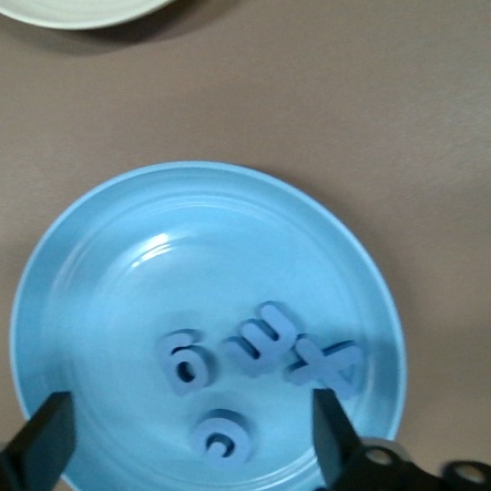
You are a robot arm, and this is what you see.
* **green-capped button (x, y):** Green-capped button not found
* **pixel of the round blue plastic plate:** (x=88, y=296)
